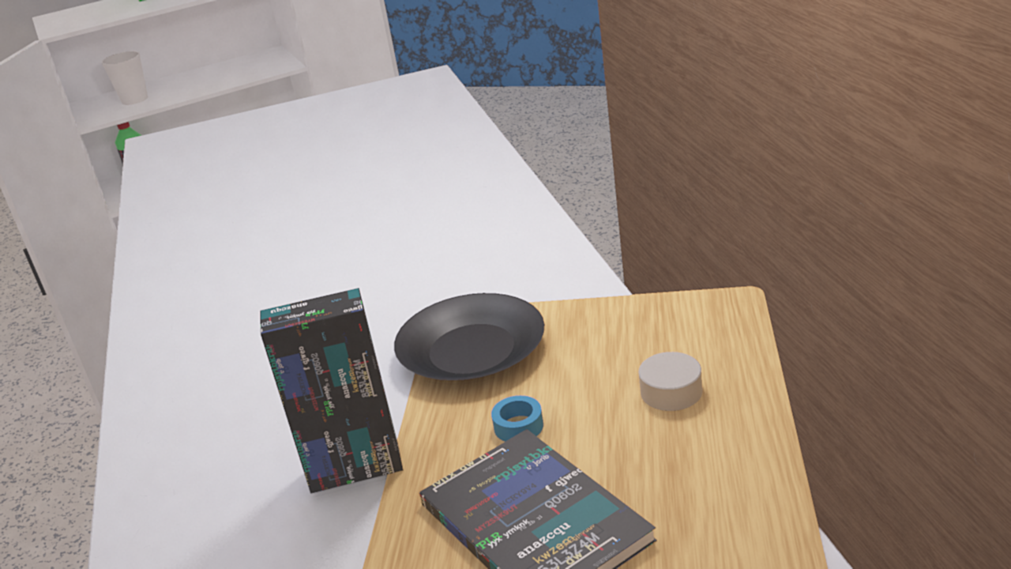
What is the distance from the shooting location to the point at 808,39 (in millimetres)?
1253

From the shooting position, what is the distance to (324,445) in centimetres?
92.5

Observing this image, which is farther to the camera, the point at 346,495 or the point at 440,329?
the point at 440,329

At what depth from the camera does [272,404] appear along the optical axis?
1.08 meters

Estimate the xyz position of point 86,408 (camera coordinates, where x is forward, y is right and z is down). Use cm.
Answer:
(261.1, -105.6, 31.3)

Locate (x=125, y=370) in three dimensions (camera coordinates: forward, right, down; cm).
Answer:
(117.7, -43.2, 9.7)

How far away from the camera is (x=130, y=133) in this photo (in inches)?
102.92

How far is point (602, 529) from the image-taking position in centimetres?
84.0

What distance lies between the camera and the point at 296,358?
87.5 centimetres

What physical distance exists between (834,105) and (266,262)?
73.7 centimetres

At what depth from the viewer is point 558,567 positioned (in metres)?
0.81

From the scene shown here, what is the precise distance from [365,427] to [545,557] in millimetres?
207

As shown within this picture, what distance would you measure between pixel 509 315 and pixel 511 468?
254 millimetres

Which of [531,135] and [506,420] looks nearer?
[506,420]

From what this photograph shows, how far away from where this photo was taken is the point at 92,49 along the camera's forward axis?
2555mm

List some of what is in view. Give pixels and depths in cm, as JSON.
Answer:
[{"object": "box", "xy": [331, 389], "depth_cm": 89.7}, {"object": "cylinder", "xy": [670, 381], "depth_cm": 97.2}]

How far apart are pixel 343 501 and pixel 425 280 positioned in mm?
380

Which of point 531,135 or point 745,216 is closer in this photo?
point 745,216
